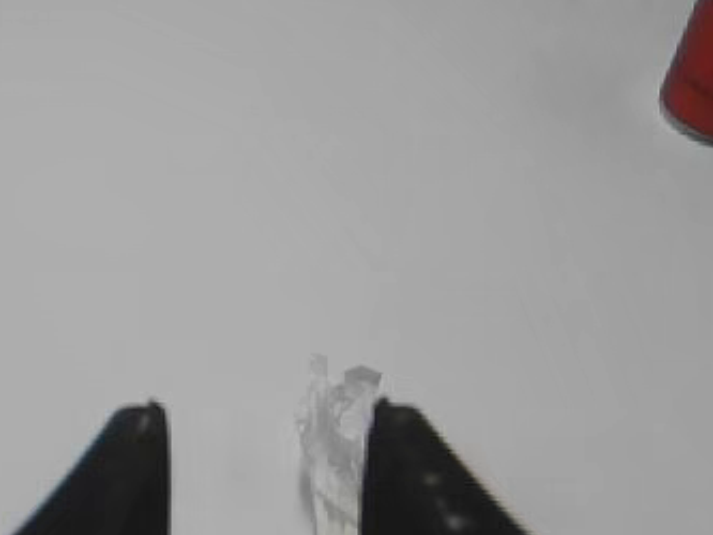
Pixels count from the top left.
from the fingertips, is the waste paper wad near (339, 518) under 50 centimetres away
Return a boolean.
true
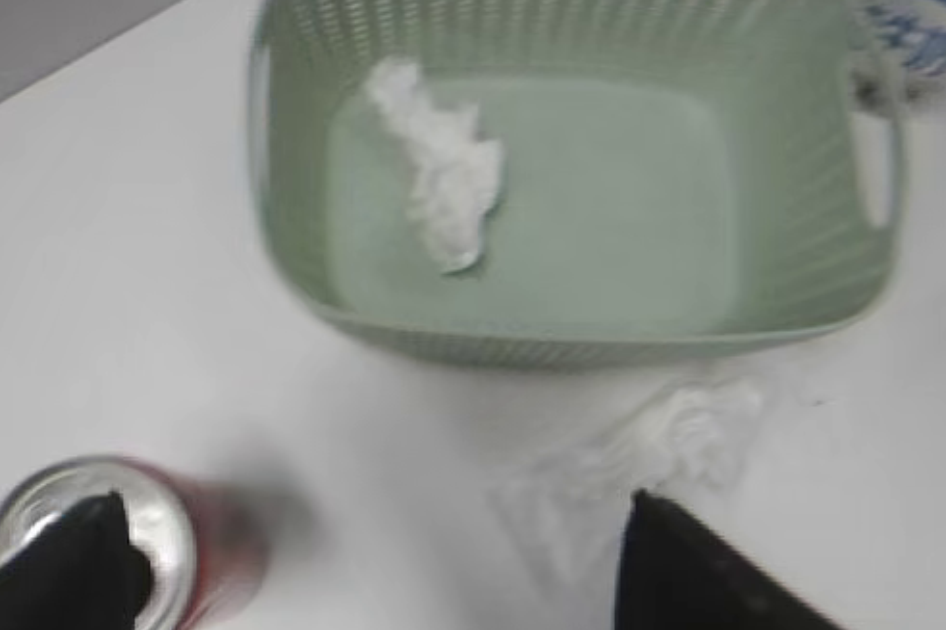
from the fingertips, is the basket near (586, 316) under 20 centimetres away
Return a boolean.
false
